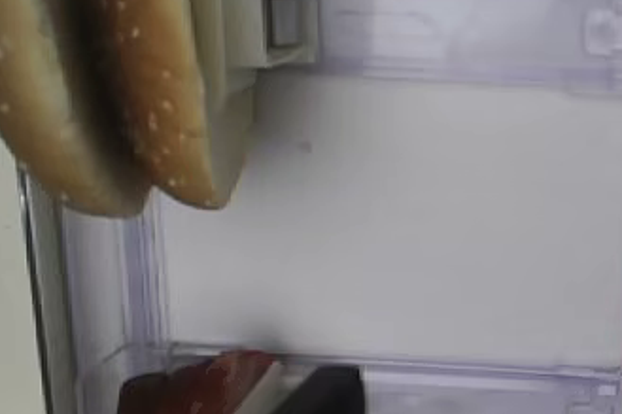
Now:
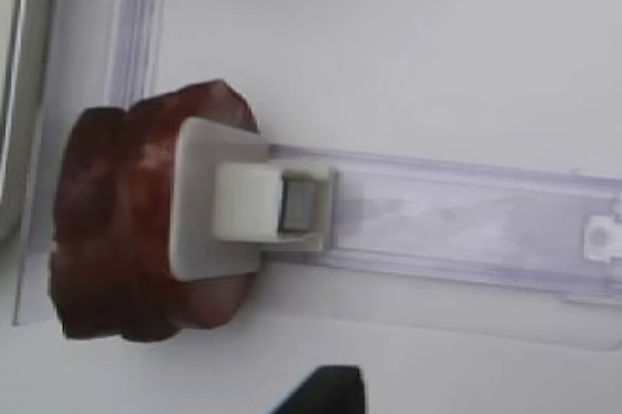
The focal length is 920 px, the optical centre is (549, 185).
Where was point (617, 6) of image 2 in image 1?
[584, 222]
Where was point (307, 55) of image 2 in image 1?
[302, 275]
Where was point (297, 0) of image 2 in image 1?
[287, 227]
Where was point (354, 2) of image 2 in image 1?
[340, 227]
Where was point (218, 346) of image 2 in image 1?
out of view
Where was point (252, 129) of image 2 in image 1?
[264, 370]
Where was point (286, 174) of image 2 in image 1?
out of view
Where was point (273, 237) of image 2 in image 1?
out of view
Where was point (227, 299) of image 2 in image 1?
out of view
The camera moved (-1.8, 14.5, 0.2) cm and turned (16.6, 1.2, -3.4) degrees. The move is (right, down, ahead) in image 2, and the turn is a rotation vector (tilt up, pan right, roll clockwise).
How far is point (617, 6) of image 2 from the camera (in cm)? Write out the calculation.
Same point in image 1: (584, 222)
Lens distortion: small
Corrected for the turn = (584, 222) rotated by (-16.6, -1.2, 3.4) degrees = (555, 501)
Shift in y = 501 − 6 = 495 px
Pixels from centre = 501 − 185 = 316 px
Depth = (focal length × move down − pixels from centre × move ahead) ÷ shift = (920 × 14.5 − 316 × 0.2) ÷ 495 = (13340 − 63.2) ÷ 495 = 13276.8 ÷ 495 = 26.8 cm
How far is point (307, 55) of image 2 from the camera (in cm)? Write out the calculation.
Same point in image 1: (302, 275)
Lens distortion: small
Corrected for the turn = (302, 275) rotated by (-16.6, -1.2, 3.4) degrees = (249, 544)
Shift in y = 544 − 55 = 489 px
Pixels from centre = 544 − 185 = 359 px
Depth = (focal length × move down − pixels from centre × move ahead) ÷ shift = (920 × 14.5 − 359 × 0.2) ÷ 489 = (13340 − 71.8) ÷ 489 = 13268.2 ÷ 489 = 27.1 cm
